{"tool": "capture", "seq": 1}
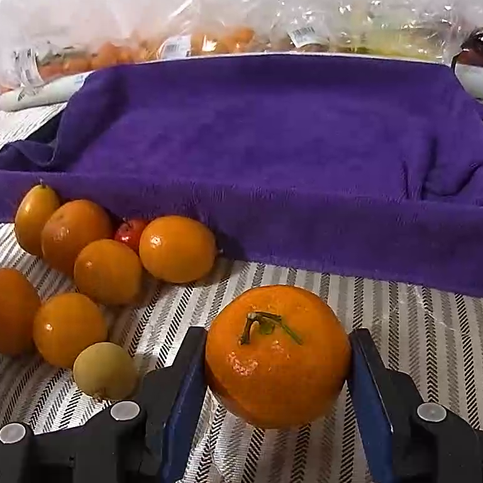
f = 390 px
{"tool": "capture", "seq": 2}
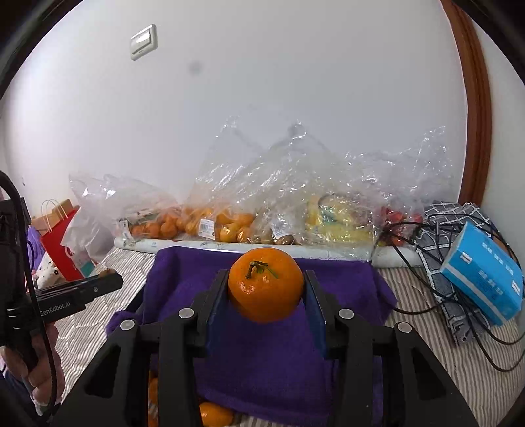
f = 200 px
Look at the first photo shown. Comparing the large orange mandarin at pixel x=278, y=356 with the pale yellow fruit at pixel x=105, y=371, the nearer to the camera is the large orange mandarin.
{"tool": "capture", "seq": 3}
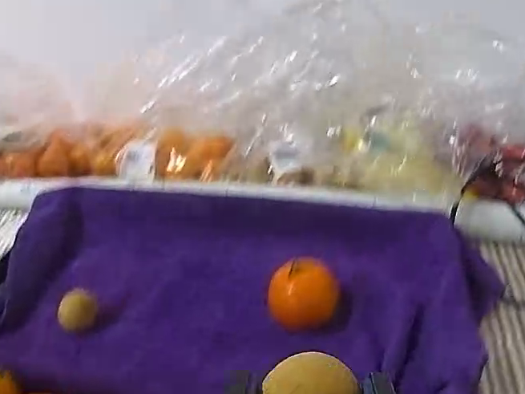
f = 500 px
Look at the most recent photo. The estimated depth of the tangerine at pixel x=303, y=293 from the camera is 12 in.
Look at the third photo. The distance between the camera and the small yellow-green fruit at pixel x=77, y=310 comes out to 12 in.
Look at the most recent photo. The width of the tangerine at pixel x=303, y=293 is 2 in.
